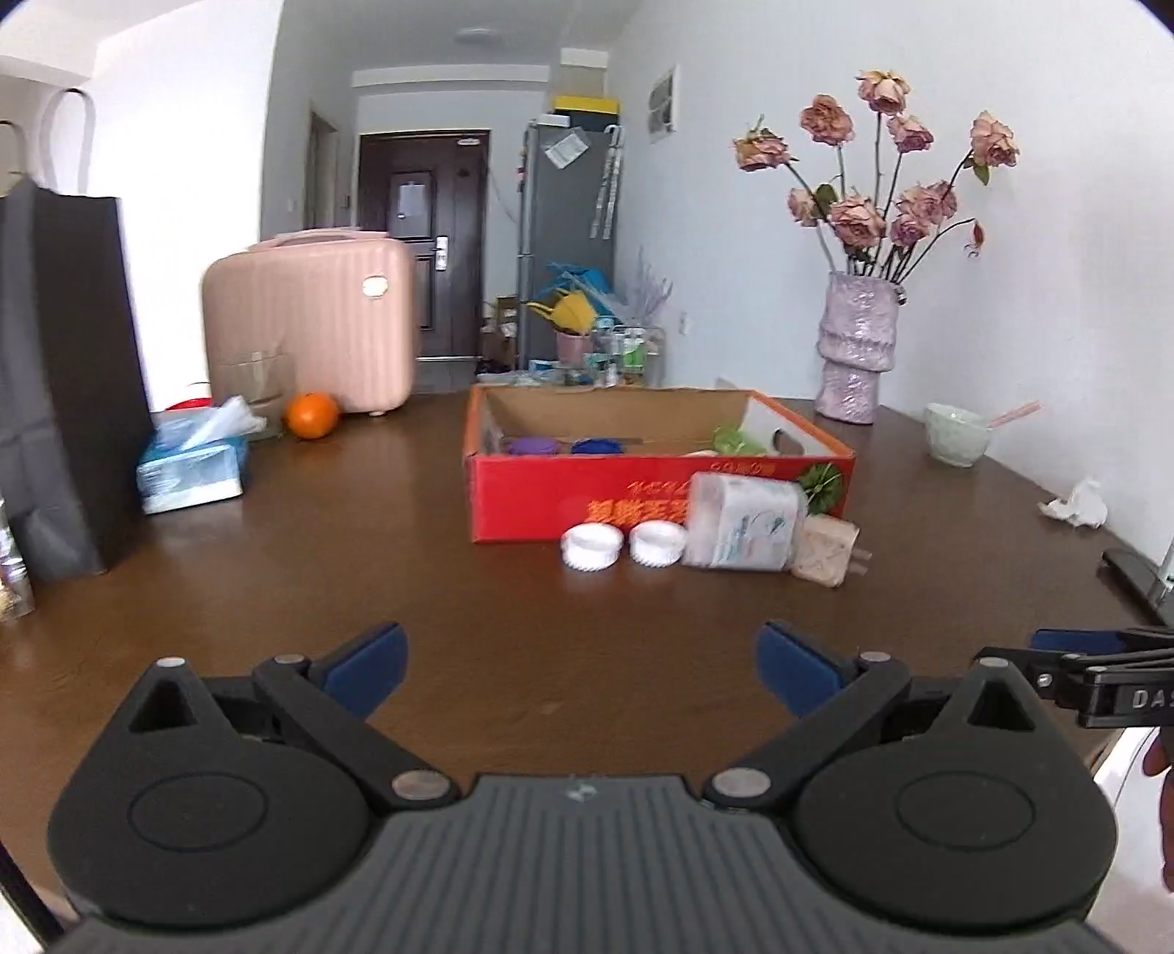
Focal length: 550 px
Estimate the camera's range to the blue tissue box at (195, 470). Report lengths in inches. 16.5
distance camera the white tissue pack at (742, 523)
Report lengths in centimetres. 37.0
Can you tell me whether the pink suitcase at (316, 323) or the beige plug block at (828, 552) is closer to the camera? beige plug block
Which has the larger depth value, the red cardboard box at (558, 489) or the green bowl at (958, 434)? green bowl
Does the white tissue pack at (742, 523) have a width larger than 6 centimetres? Yes
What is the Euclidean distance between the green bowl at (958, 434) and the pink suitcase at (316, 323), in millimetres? 869
